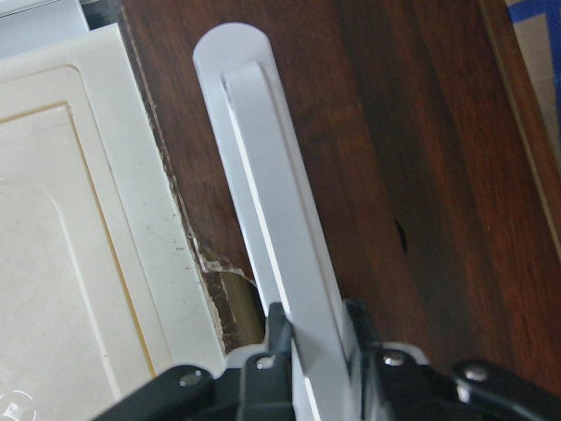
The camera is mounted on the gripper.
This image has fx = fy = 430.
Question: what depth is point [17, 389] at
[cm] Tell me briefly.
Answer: Point [17, 389] lies at roughly 23.6 centimeters from the camera.

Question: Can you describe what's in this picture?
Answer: A long pale grey or white piece with a rounded end stands out against a dark brown wood-look surface, with a cream-coloured panel on the left and black gripper parts at the bottom.

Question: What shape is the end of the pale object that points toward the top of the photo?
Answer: It is rounded, like a half circle.

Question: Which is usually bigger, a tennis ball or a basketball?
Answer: A basketball is much bigger than a tennis ball.

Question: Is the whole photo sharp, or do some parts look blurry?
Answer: Some parts look soft, especially the black gripper parts near the bottom edge.

